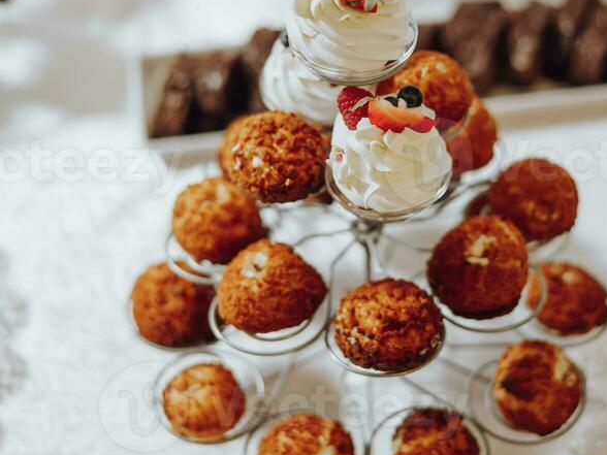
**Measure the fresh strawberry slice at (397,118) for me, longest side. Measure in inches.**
1.2

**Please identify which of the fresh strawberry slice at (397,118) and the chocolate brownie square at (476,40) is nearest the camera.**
fresh strawberry slice

